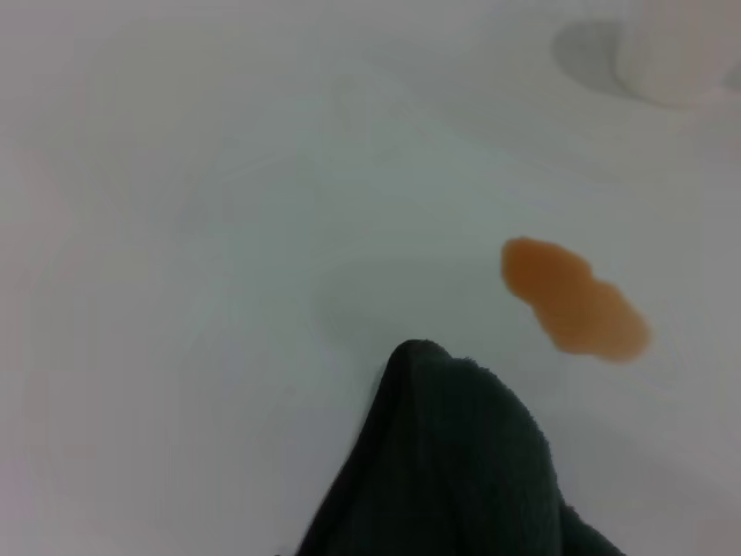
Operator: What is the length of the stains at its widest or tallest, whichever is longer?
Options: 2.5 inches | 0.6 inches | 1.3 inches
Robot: 2.5 inches
